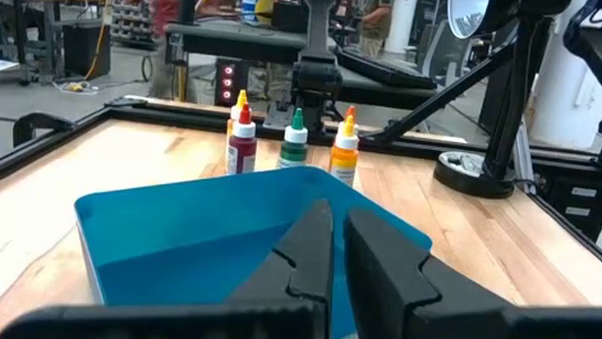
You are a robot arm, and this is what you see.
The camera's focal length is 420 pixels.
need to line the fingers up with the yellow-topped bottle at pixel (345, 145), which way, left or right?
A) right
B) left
A
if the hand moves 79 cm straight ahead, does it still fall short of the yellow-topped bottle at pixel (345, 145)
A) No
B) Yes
A
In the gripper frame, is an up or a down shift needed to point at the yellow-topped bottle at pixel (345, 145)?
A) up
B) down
B
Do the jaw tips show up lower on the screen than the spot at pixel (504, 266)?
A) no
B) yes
A
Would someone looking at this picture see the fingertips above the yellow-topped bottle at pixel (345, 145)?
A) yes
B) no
B
